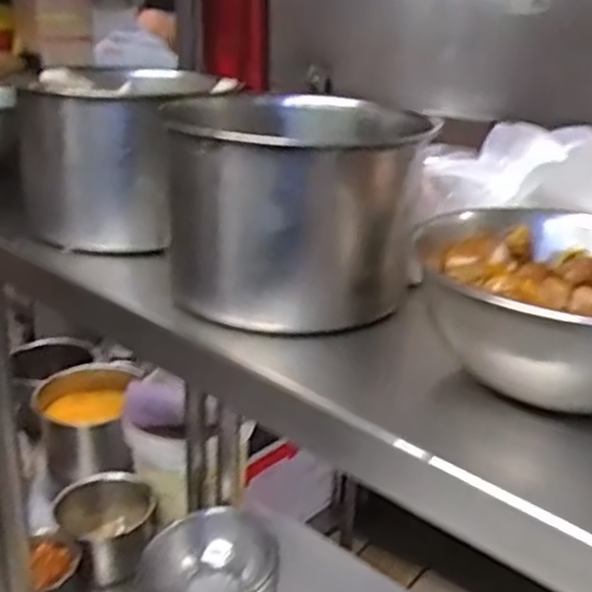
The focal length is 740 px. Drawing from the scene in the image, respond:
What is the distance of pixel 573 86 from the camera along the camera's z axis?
232.6 cm

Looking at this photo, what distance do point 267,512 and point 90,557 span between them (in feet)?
1.02

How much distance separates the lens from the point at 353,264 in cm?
45.0

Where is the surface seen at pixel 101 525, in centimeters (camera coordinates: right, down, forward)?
(-28.9, 34.2, 111.0)

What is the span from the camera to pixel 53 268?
1.788ft

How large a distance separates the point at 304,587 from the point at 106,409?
469 mm

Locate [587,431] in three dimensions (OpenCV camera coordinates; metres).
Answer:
(0.149, 0.069, 0.376)

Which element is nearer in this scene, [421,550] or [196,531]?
[196,531]

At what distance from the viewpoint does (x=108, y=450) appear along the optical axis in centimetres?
123.4

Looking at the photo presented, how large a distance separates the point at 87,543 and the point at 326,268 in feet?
2.42

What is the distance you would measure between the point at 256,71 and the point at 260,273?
0.33 meters

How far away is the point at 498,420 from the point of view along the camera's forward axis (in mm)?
386

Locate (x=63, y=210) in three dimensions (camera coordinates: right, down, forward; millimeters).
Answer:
(-175, -64, 563)

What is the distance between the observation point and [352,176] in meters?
0.43

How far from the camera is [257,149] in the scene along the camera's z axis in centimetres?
41.1

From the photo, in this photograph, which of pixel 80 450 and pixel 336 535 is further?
pixel 336 535

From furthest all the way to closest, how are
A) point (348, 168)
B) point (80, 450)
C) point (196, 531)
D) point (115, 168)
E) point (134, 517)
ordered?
1. point (80, 450)
2. point (134, 517)
3. point (196, 531)
4. point (115, 168)
5. point (348, 168)

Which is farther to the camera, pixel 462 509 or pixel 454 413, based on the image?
pixel 454 413

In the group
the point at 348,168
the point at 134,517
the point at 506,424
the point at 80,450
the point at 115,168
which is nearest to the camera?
the point at 506,424

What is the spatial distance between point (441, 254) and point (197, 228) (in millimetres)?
146

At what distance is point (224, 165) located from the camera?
425 mm

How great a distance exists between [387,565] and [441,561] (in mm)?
157

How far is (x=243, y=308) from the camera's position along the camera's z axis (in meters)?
0.46
